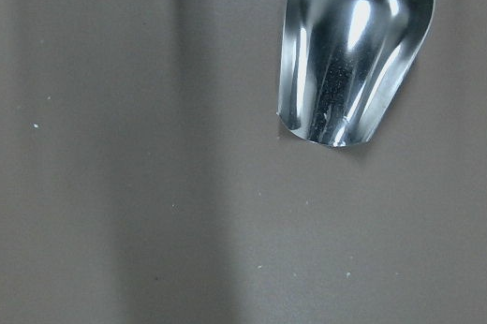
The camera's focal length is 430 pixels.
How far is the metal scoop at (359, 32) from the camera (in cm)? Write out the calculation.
Actual span ≈ 9.4 cm
Edges: (285, 20), (420, 43)
Span in pixels = √((420 - 285)² + (43 - 20)²) = 137 px
Depth = focal length × actual span / span in pixels = 430 × 9.4 / 137 = 29.5 cm
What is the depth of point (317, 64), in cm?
30.4
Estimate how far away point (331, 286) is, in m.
0.329
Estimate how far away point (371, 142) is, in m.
0.325
